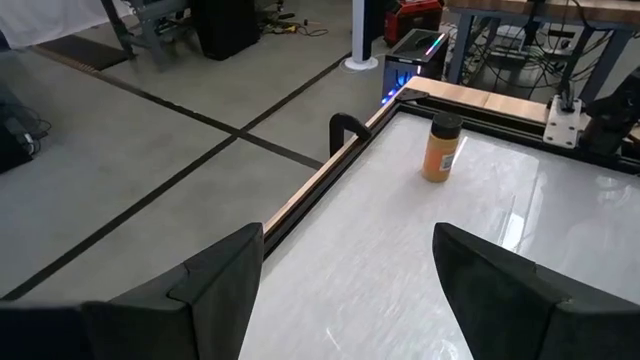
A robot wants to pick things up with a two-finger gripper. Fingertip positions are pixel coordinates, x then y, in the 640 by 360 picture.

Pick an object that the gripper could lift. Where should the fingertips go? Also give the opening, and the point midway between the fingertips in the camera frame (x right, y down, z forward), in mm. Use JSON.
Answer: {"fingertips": [[422, 133], [465, 140]], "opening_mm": 66, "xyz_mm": [195, -74, 517]}

